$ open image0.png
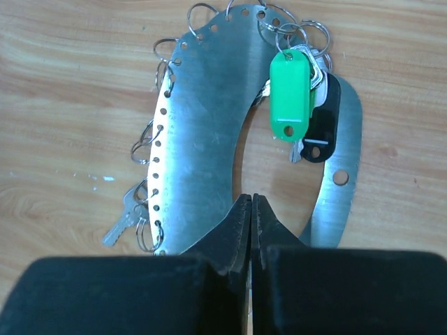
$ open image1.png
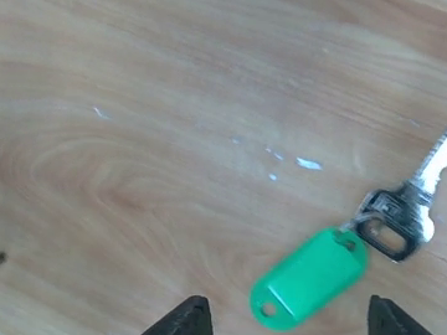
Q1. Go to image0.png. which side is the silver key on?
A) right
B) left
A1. B

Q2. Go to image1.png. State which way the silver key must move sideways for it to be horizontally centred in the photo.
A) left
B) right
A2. A

